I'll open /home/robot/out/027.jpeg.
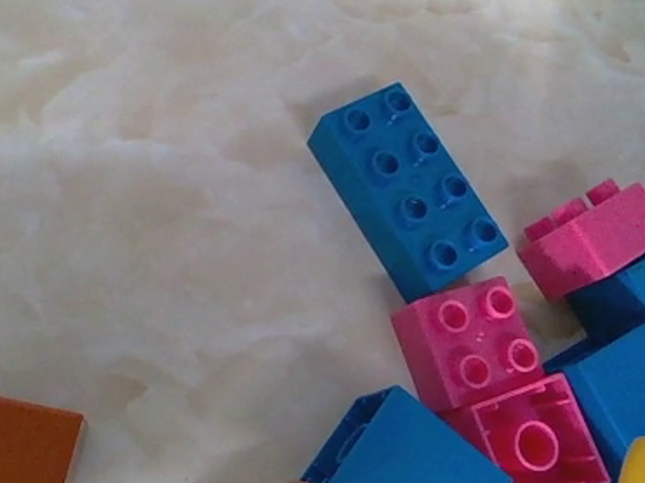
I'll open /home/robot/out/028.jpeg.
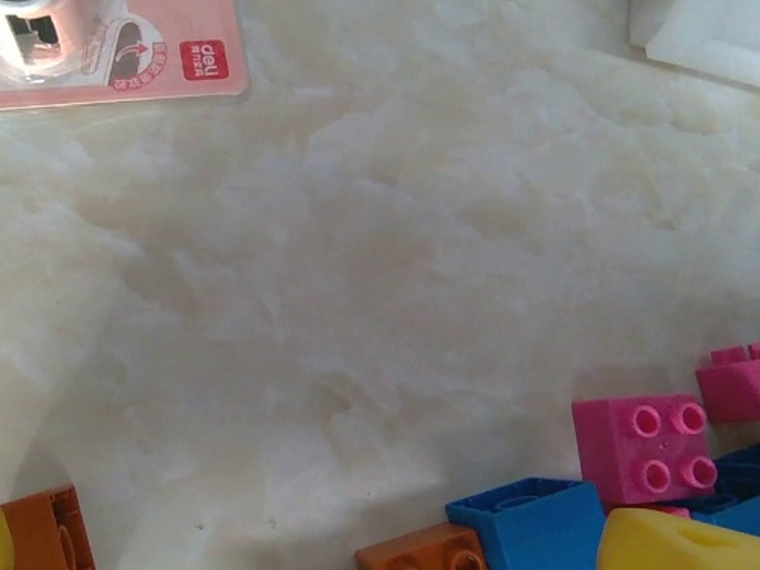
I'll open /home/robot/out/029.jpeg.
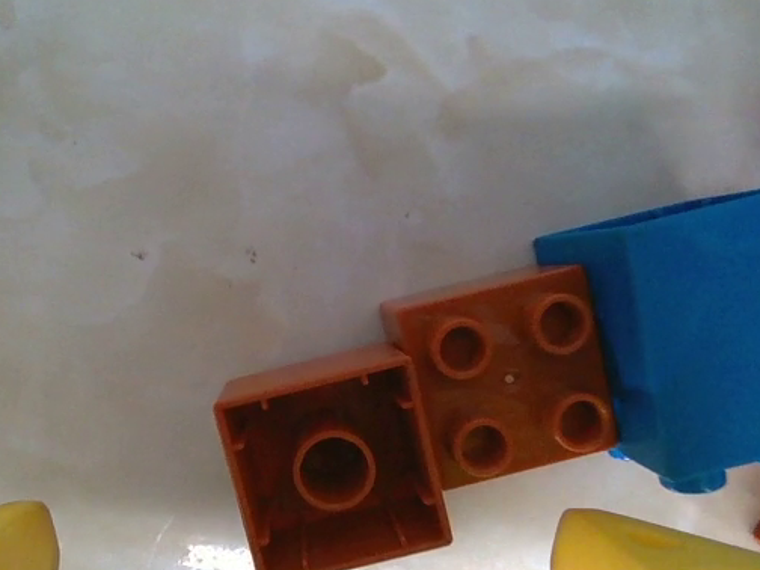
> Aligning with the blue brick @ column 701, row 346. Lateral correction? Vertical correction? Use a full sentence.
To center the blue brick @ column 701, row 346 on the tool axis, the gripper moves 5.7 cm to the right and 3.2 cm up.
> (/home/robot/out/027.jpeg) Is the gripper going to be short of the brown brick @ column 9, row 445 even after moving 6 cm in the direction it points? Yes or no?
No.
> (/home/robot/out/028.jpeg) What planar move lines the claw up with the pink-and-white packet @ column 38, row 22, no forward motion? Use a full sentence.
To face the pink-and-white packet @ column 38, row 22 head-on, the hand should translate 7.8 cm to the left and 7.5 cm up.
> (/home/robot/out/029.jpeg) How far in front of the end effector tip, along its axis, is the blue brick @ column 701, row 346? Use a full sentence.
Along where the gripper points, the separation between its tips and the blue brick @ column 701, row 346 is 0.5 cm.
